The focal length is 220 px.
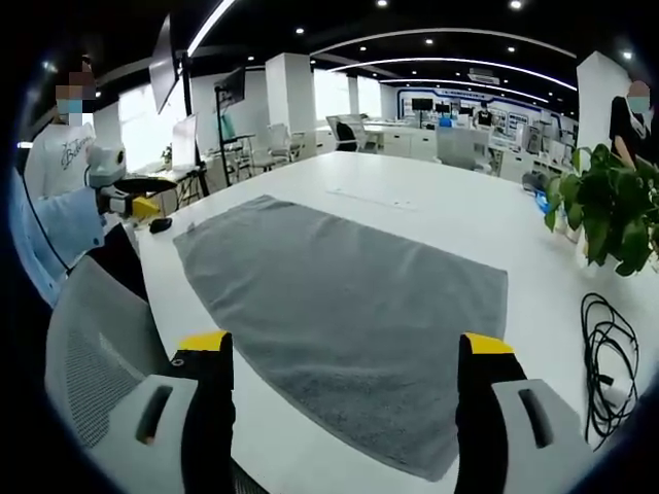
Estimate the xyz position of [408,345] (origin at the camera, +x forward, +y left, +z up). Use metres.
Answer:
(0.225, -0.080, -0.124)

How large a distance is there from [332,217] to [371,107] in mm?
6986

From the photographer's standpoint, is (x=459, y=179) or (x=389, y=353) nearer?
(x=389, y=353)

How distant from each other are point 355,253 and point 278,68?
495.9cm

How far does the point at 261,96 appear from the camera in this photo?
4.037m

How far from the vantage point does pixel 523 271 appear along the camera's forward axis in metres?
0.298

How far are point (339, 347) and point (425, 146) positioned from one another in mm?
2756

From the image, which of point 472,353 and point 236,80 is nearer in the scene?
point 472,353

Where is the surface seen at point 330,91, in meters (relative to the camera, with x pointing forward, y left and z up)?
(5.127, 0.294, 4.237)

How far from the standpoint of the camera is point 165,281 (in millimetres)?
333

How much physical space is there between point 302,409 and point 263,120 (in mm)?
5387

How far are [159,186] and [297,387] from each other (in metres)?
0.419

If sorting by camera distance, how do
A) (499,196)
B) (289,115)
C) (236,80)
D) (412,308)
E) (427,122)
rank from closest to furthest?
(412,308), (499,196), (236,80), (289,115), (427,122)

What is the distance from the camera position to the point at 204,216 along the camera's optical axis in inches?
23.26

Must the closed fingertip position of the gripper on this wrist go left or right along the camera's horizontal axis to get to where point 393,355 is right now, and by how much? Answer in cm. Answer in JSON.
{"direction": "right", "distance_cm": 4.9}

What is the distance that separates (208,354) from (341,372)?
0.173m

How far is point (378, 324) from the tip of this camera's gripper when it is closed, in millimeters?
143

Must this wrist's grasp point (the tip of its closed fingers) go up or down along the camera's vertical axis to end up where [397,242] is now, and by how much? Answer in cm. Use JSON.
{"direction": "up", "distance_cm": 5.1}

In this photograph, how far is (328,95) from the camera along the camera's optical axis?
5.152 m

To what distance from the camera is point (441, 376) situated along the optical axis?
18.4 cm

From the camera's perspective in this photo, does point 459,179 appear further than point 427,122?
No

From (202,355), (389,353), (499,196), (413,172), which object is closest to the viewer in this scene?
(202,355)

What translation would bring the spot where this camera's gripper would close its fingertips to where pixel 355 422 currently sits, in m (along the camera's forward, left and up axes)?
(0.026, -0.003, -0.120)

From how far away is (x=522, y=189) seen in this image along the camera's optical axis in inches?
26.24

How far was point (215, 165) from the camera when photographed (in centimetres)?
198.4

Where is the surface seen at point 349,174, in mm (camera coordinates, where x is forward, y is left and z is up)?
(826, -36, 257)

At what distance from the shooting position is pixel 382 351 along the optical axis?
22.2 centimetres
